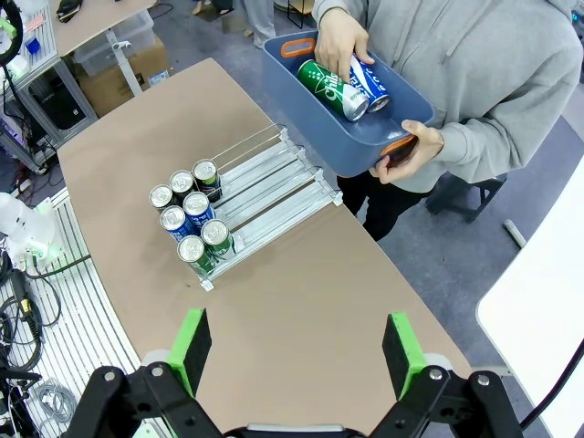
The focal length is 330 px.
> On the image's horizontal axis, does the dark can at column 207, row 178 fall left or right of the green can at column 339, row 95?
left
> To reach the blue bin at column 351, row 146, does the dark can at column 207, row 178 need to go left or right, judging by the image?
right
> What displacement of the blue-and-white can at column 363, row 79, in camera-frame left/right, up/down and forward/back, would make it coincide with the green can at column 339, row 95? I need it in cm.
left 4.5; down 3.7; back 0.9
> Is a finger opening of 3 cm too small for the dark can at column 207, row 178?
Yes
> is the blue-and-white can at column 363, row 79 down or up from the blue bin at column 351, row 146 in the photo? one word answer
up
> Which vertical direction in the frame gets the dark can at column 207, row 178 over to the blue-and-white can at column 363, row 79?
up
